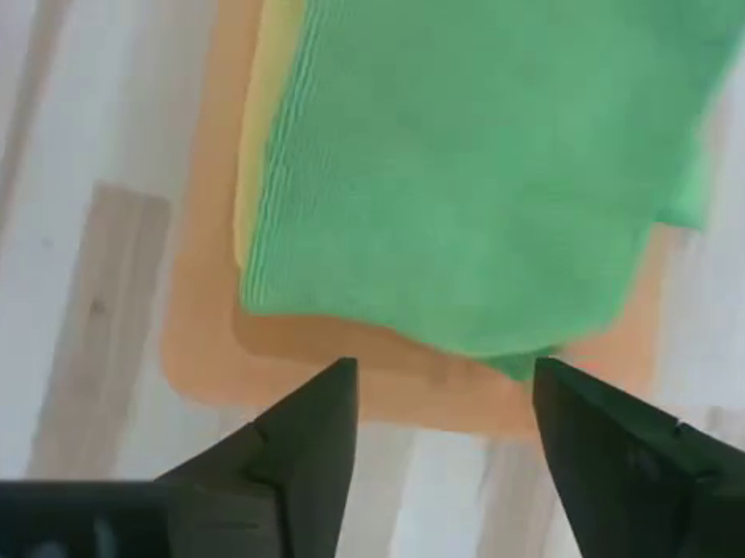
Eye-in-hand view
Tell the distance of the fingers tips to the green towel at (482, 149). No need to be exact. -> 10 centimeters.
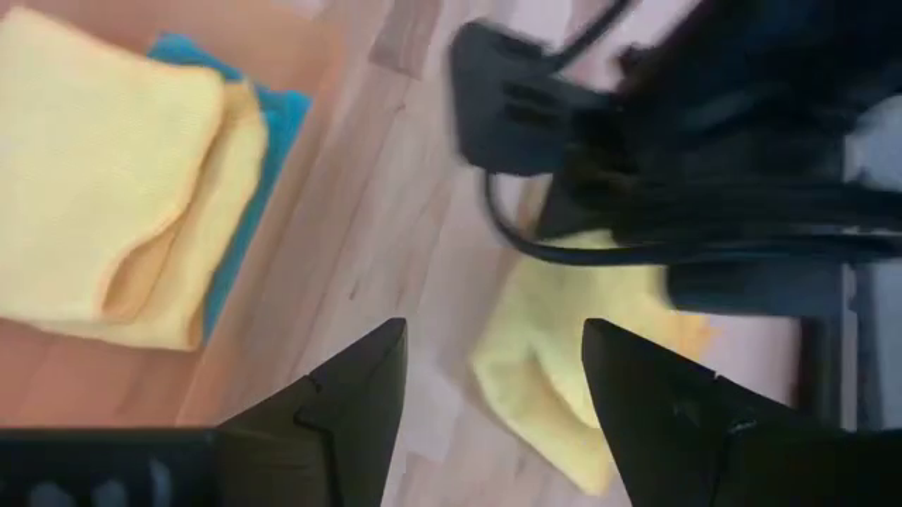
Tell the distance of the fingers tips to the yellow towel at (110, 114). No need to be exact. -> 25 centimeters.
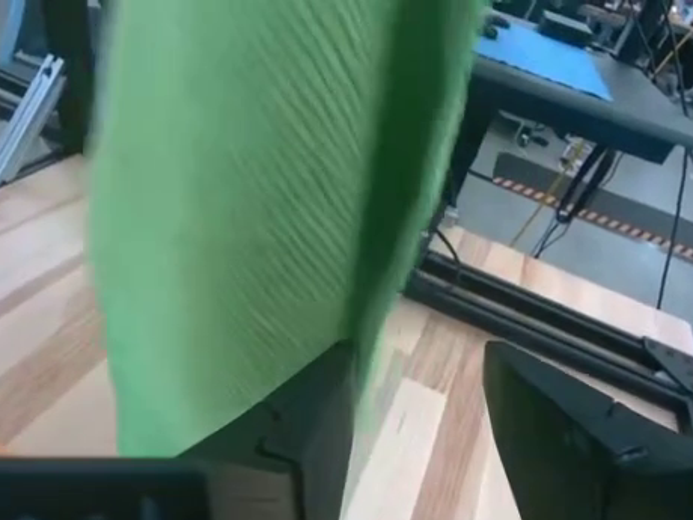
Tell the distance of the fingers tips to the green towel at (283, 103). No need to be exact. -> 6 centimeters.
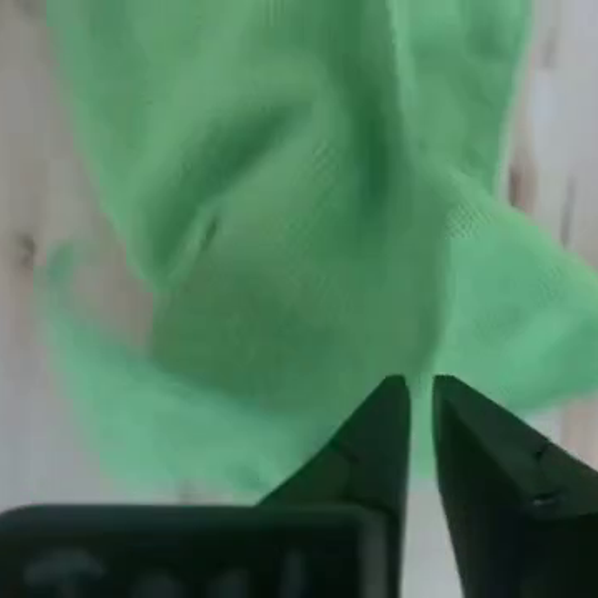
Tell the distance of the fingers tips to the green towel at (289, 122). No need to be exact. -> 10 centimeters.
